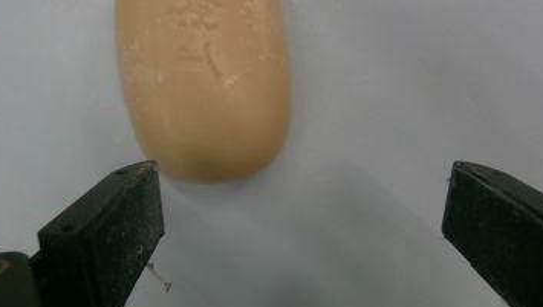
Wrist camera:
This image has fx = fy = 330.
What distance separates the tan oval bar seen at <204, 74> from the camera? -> 0.101 m or so.
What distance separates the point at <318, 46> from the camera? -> 0.131 m or so.
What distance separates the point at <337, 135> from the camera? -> 0.130 m or so.
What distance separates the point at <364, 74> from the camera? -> 0.131 m or so.
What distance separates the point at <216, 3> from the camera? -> 0.102 m or so.
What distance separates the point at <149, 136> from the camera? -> 0.107 m or so.
